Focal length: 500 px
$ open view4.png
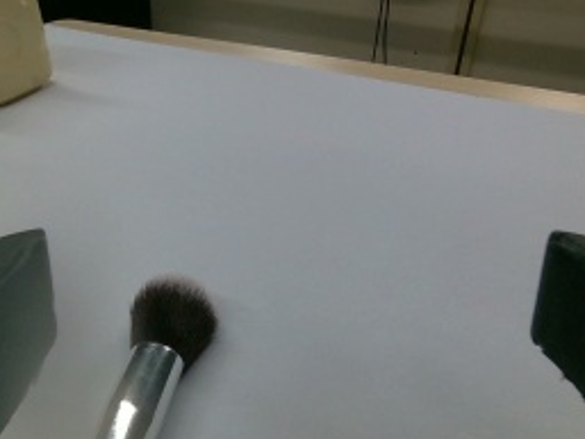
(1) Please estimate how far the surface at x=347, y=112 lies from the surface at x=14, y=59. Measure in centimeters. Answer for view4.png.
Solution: 27.1
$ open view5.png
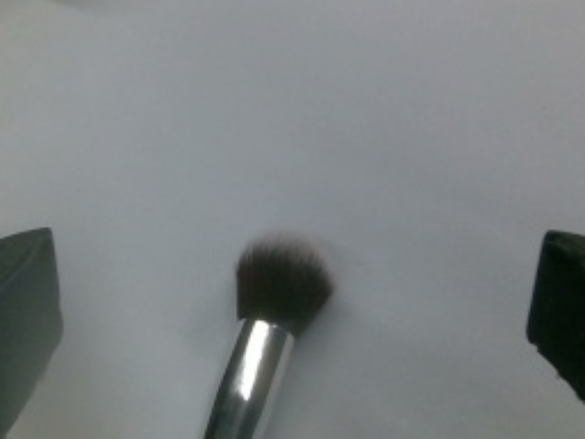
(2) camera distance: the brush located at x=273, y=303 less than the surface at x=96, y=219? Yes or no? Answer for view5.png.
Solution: Yes
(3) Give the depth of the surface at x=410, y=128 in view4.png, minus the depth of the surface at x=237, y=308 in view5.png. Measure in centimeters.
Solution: 18.6
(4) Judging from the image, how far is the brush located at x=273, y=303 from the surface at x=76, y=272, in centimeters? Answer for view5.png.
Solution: 9.2
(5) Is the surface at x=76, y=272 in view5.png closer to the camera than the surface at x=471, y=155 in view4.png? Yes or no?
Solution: Yes
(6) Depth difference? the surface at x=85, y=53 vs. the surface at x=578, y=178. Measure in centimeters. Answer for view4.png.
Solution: 18.4
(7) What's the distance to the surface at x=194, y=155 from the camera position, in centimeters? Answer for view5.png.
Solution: 23.4
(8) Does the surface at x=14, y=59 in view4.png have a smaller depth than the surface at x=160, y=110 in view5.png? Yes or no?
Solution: No
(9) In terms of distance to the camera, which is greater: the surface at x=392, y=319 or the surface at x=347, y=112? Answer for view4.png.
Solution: surface at x=347, y=112
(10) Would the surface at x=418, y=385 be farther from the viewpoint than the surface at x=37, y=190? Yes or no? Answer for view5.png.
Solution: No
